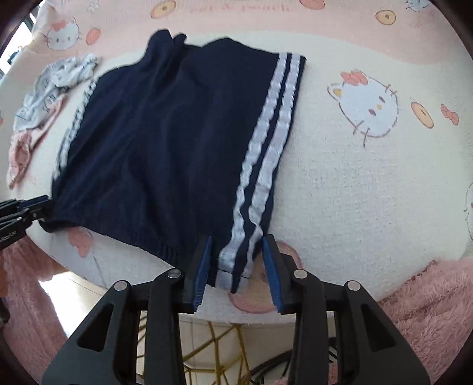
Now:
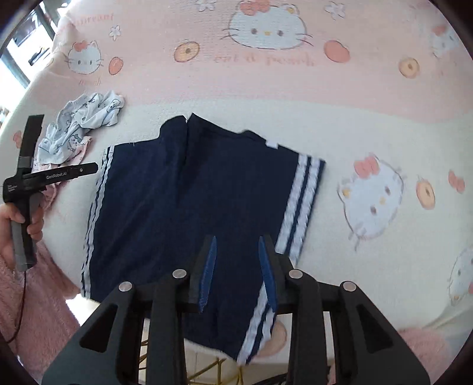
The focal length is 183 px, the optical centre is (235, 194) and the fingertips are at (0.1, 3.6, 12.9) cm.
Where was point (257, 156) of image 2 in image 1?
[235, 58]
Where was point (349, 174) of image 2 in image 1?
[338, 81]
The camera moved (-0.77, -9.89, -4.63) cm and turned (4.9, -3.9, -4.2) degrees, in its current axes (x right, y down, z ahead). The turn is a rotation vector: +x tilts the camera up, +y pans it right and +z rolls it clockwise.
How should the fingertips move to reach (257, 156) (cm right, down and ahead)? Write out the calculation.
In image 1: (235, 58)
Lens distortion: too large to triangulate
Depth by eye ≈ 25.6 cm
Right of the camera ≈ 3.1 cm
Down from the camera ≈ -5.5 cm
Offset = (right, down, depth) - fingertips = (3.1, -5.5, 25.6) - (0.1, 3.6, 12.9) = (3.0, -9.1, 12.7) cm
Would closing now pinch that exact spot? no
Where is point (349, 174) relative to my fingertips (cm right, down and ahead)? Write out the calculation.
In image 1: (338, 81)
Lens distortion: too large to triangulate
Depth by eye ≈ 22.9 cm
Right of the camera ≈ 16.7 cm
Down from the camera ≈ -2.9 cm
Offset = (right, down, depth) - fingertips = (16.7, -2.9, 22.9) - (0.1, 3.6, 12.9) = (16.6, -6.5, 10.0) cm
Would closing now pinch that exact spot? no
